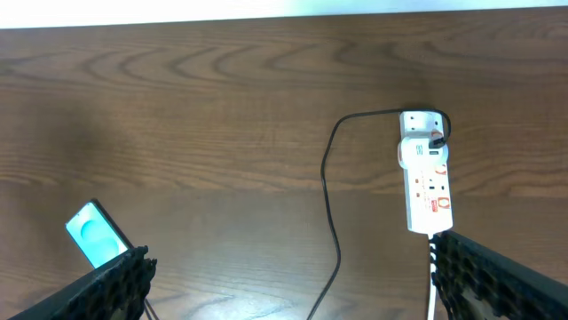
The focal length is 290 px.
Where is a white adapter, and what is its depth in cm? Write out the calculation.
Pixel: (422, 160)
Edges: (420, 111), (428, 234)
Apparent span = sqrt((428 - 420)^2 + (234 - 111)^2) = 123 px
Actual span: about 19.8 cm
Distance from the camera = focal length * actual span / apparent span = 290 * 19.8 / 123 = 46.7 cm
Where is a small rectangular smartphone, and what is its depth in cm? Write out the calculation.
Pixel: (99, 238)
Edges: (79, 247), (114, 221)
Apparent span = sqrt((114 - 79)^2 + (247 - 221)^2) = 44 px
Actual span: about 7.6 cm
Distance from the camera = focal length * actual span / apparent span = 290 * 7.6 / 44 = 50.1 cm
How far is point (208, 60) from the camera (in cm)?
57.8
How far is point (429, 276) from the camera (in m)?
0.089
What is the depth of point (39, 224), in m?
0.542
